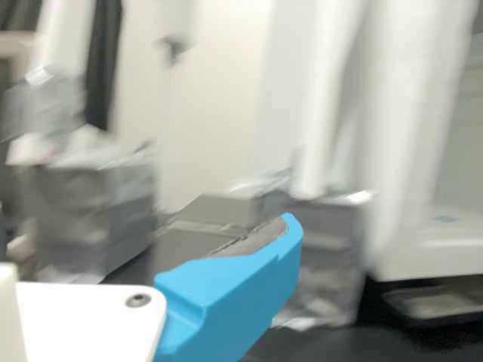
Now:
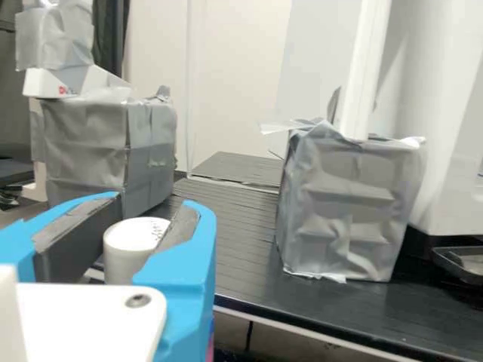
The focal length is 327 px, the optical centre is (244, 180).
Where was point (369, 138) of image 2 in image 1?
[324, 192]
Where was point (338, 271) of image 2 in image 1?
[302, 317]
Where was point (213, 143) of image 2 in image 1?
[200, 182]
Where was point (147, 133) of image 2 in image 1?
[126, 189]
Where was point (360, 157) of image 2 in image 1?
[312, 213]
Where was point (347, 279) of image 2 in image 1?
[311, 325]
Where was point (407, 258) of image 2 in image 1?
[369, 300]
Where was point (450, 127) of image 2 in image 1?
[390, 183]
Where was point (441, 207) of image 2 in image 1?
[391, 253]
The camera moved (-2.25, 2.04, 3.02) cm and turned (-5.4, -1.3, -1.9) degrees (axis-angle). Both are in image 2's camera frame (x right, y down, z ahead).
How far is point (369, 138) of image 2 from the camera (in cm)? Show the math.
Match in image 1: (324, 192)
Lens distortion: small
Corrected for the turn = (324, 192) rotated by (5.4, 1.3, 1.9) degrees = (332, 164)
Shift in x = 332 - 369 = -37 px
Pixels from centre = 332 - 244 = 88 px
Depth = (focal length * move right - pixels from centre * move ahead) / shift = (327 * (-2.25) - 88 * 3.02) / (-37) = (-735.75 - 265.76) / (-37) = -1001.51 / (-37) = 27.1 cm
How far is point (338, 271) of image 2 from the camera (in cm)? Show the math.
Match in image 1: (302, 317)
Lens distortion: small
Corrected for the turn = (302, 317) rotated by (5.4, 1.3, 1.9) degrees = (304, 284)
Shift in x = 304 - 338 = -34 px
Pixels from centre = 304 - 244 = 60 px
Depth = (focal length * move right - pixels from centre * move ahead) / shift = (327 * (-2.25) - 60 * 3.02) / (-34) = (-735.75 - 181.2) / (-34) = -916.95 / (-34) = 27.0 cm
